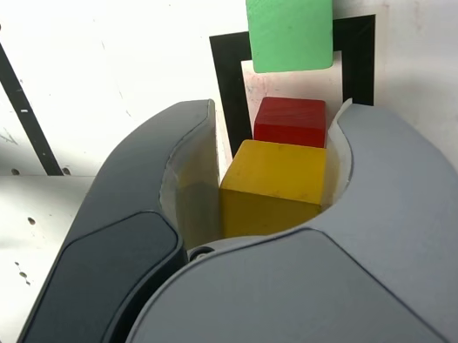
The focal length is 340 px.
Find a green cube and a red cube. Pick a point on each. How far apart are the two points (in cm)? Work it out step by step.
Green cube: pixel (289, 23), depth ≈ 16.3 cm
Red cube: pixel (291, 121), depth ≈ 18.8 cm
Difference across the image ≈ 4.6 cm
Depth difference = 18.8 − 16.3 = 2.5 cm
Total distance = √(difference across the image² + depth difference²) = √(4.6² + 2.5²) = 5.2 cm
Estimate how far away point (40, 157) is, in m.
0.32
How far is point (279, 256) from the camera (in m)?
0.06
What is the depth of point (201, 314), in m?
0.05
